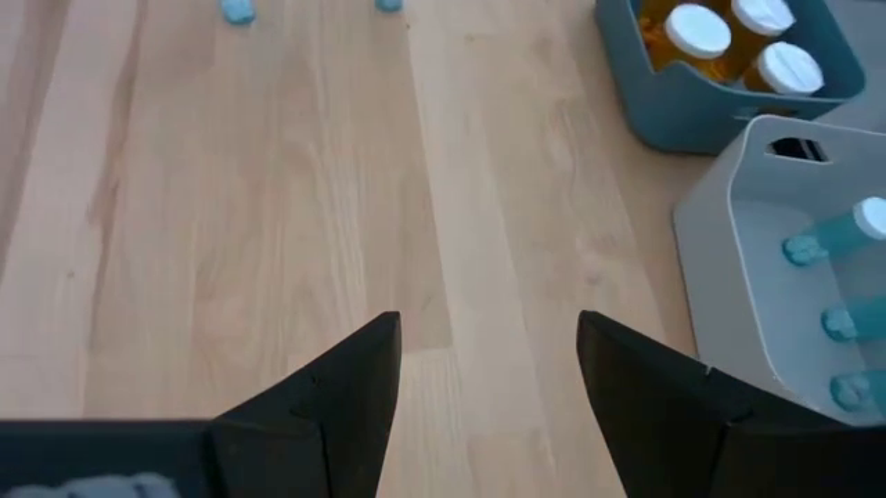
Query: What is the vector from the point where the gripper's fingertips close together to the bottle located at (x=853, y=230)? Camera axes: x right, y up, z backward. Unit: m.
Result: (0.246, 0.032, -0.170)
